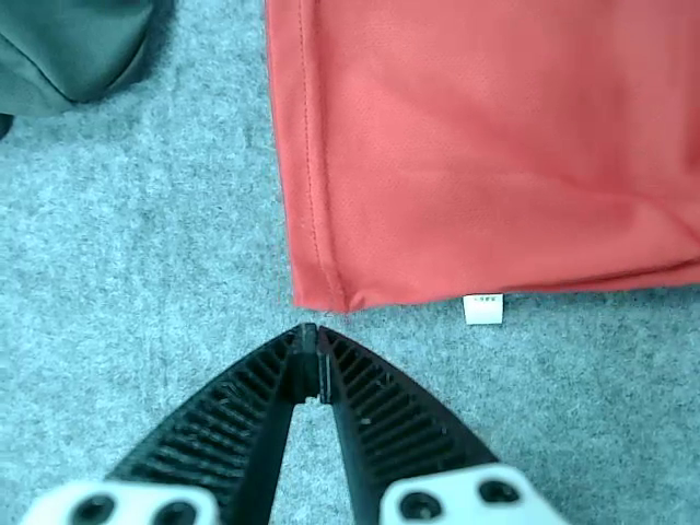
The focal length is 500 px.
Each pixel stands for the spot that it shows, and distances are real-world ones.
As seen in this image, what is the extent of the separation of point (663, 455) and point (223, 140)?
22.3cm

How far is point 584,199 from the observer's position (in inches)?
7.52

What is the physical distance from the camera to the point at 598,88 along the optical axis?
19.1 cm

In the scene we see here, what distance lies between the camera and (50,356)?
0.704 feet

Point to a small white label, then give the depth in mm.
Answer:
(482, 310), 202 mm

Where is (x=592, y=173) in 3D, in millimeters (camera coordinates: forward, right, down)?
(192, 98, -32)

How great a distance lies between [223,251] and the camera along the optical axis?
0.206 metres

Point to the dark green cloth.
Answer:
(76, 45)

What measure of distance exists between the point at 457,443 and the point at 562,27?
17.0 cm

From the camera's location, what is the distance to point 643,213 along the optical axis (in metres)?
0.189

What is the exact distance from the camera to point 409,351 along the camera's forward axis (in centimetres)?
20.7

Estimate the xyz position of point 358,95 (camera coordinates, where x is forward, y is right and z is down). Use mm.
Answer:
(197, 8, -64)

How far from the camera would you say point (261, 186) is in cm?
20.3

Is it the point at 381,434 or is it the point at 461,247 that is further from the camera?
the point at 461,247

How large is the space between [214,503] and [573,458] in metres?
0.184

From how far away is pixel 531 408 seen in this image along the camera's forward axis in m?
0.206

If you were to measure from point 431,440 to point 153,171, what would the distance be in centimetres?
16.3

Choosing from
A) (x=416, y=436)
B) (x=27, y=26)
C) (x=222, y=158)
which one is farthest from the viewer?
(x=222, y=158)

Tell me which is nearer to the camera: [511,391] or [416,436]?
[416,436]
